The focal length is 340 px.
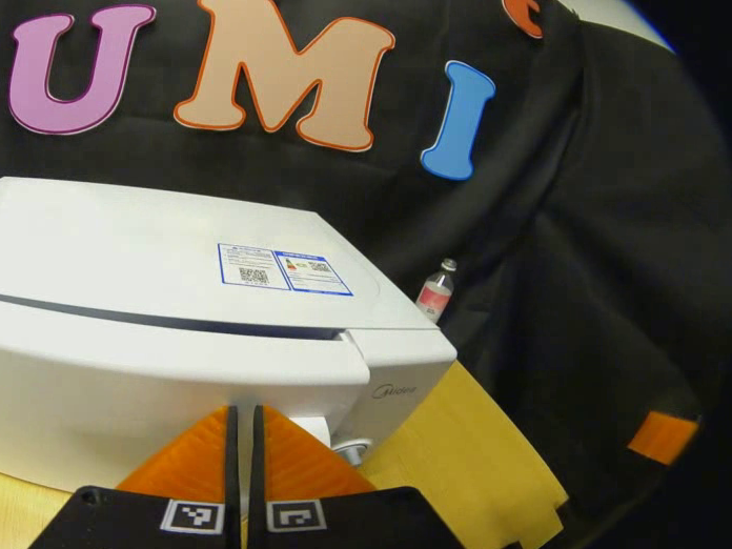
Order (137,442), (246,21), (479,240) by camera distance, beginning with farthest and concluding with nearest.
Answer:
(479,240), (246,21), (137,442)

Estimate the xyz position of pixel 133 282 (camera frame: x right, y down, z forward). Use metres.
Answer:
(-0.106, 0.005, 0.127)

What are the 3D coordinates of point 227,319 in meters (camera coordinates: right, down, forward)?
(-0.059, 0.023, 0.134)

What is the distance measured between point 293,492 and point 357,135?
584mm

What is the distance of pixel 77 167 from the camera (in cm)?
38.8

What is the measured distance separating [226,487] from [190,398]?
4.8 cm

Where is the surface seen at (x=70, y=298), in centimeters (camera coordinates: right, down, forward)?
(-11.7, 1.2, 9.7)

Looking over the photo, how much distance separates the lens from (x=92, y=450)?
0.105m

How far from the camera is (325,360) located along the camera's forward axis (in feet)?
0.459

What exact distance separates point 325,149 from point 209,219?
14.40 inches

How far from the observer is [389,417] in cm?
19.9

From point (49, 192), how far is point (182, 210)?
125 mm

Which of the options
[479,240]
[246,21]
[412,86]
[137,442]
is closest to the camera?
[137,442]

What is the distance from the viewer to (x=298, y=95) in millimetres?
473

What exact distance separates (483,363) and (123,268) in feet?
3.061

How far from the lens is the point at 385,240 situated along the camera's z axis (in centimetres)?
67.6

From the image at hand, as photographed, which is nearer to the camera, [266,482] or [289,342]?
[266,482]

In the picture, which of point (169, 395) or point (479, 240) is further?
point (479, 240)

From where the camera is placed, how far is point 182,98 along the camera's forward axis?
1.333ft

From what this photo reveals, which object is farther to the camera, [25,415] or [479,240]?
[479,240]

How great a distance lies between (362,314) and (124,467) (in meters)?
0.168

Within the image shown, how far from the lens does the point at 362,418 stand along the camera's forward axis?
0.609 feet

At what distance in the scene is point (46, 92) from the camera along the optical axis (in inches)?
11.56
